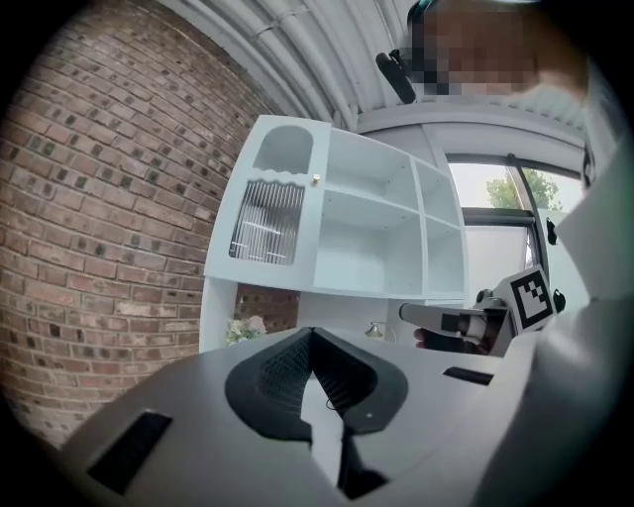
- the white shelf cabinet at (367,228) compared to the small gold knob at (317,179), nearer: the small gold knob
- the spot at pixel (282,380) compared to the spot at pixel (204,174), nearer: the spot at pixel (282,380)
- the spot at pixel (394,269) compared to the spot at pixel (279,380), nearer: the spot at pixel (279,380)
